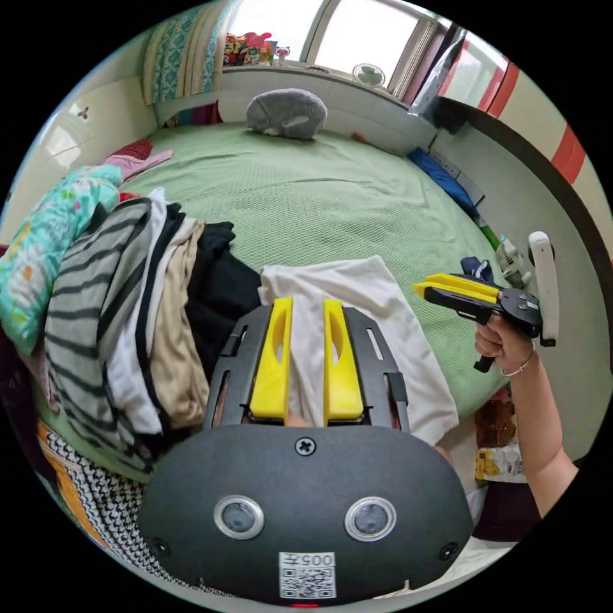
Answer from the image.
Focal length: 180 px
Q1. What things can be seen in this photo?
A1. There is a bed with a green cover, a pile of clothes, a white cloth, a grey plush-looking object, a window with a curtain, and two black and yellow grippers, one held in a hand.

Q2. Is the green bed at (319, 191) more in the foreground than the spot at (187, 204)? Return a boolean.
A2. false

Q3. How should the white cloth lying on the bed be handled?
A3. Pinch it gently by an edge or corner and lift it slowly so it doesn't bunch up or drag other things along.

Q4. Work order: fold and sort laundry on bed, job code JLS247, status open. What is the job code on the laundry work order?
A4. The job code is JLS247.

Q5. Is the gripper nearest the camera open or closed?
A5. It is open.

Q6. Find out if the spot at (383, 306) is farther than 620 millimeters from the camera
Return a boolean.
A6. false

